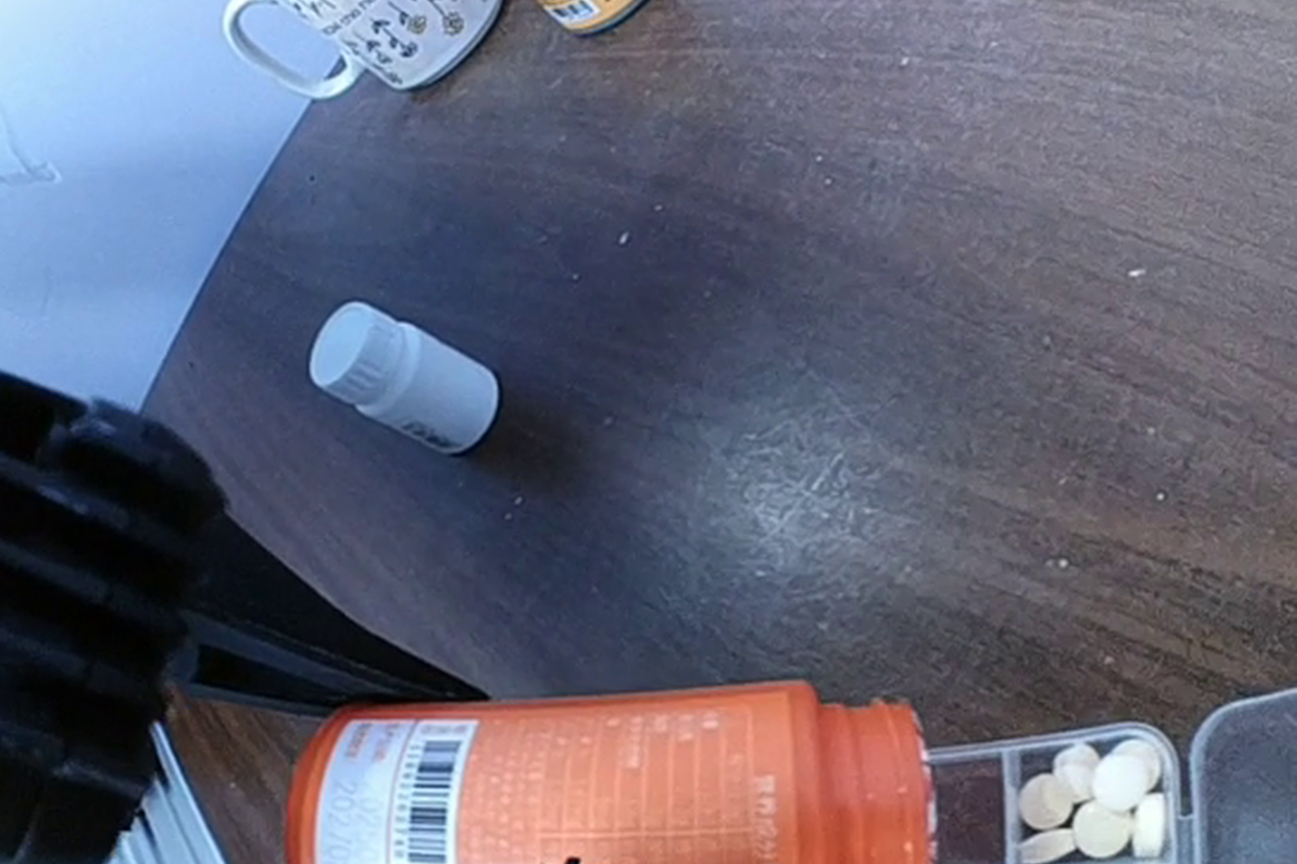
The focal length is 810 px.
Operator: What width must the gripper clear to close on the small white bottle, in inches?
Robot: About 1.2 inches.
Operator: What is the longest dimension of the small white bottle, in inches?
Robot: About 2.5 inches.
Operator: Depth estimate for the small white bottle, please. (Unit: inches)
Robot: About 9.4 inches.
